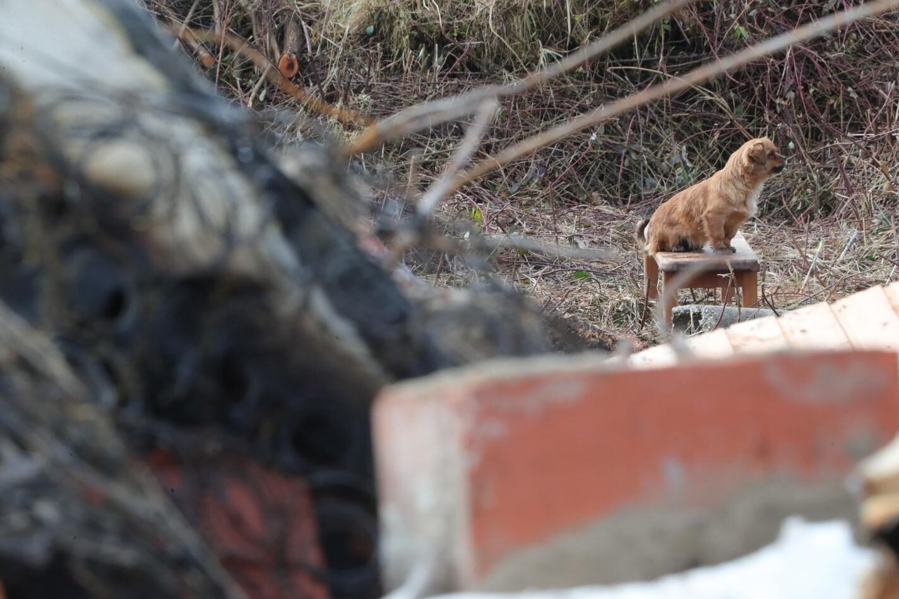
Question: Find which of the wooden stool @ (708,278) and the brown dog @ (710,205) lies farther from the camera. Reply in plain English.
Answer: When the wooden stool @ (708,278) and the brown dog @ (710,205) are compared by camera distance, the farther is the brown dog.

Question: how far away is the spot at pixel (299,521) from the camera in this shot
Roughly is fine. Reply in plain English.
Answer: The depth of the spot at pixel (299,521) is 1.3 metres.

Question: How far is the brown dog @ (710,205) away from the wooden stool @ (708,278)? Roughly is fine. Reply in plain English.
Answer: As the crow flies, the brown dog @ (710,205) to the wooden stool @ (708,278) is 0.7 metres.

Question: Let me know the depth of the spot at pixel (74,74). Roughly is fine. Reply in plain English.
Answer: The spot at pixel (74,74) has a depth from the camera of 1.4 metres.

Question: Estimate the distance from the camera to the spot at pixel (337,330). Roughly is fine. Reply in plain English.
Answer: The range from the camera to the spot at pixel (337,330) is 1.3 metres.

